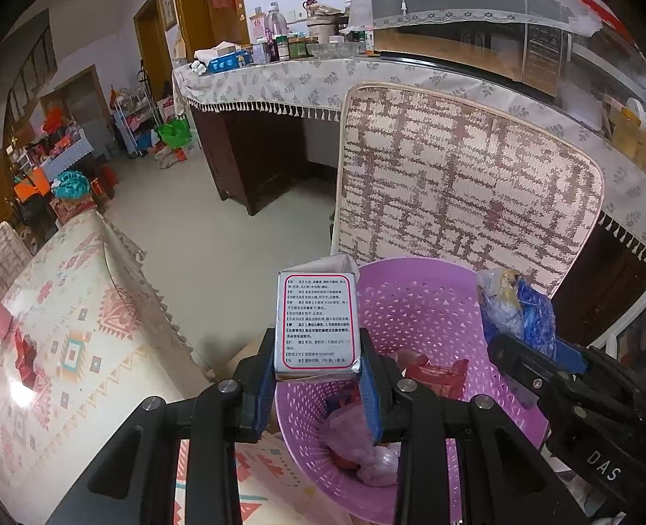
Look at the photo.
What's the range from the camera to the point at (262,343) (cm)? approx. 10.0 centimeters
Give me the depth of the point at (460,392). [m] approx. 0.235 meters
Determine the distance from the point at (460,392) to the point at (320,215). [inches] approx. 53.6 inches
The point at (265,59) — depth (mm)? approx. 738 millimeters
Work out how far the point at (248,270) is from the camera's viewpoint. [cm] approx. 127.0 centimeters
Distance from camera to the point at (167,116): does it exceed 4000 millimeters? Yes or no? no
